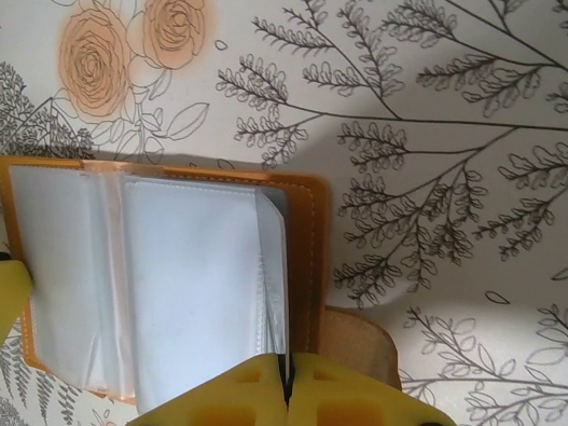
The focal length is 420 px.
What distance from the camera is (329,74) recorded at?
4.52 inches

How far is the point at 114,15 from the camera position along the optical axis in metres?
0.147

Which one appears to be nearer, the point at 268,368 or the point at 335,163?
the point at 268,368

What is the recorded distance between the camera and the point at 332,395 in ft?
0.235

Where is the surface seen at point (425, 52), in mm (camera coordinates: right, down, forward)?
(34, -39, 102)

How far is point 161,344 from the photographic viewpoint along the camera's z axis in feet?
0.524

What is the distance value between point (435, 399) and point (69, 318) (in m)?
0.156

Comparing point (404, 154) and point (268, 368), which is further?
point (404, 154)

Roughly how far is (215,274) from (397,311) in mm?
59

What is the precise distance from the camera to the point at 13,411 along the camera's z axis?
243 millimetres

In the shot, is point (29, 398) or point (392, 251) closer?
point (392, 251)

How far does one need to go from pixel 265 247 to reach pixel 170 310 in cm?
5.2

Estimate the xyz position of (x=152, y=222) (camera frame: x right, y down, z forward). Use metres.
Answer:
(-0.047, 0.003, 0.150)

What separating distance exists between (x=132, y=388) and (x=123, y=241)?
0.067 meters

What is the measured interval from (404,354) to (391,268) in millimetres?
26

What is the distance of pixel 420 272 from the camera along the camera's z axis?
11.4cm

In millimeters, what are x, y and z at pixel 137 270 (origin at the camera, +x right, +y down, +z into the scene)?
(-55, 22, 158)

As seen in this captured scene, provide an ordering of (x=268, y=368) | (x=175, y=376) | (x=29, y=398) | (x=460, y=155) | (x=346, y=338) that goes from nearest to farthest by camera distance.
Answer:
(x=268, y=368) < (x=460, y=155) < (x=346, y=338) < (x=175, y=376) < (x=29, y=398)

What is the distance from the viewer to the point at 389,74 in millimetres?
108

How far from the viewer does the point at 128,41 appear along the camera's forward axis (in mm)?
146

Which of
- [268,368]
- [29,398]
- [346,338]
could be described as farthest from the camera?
[29,398]

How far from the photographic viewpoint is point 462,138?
102mm

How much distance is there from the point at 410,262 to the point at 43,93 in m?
0.160
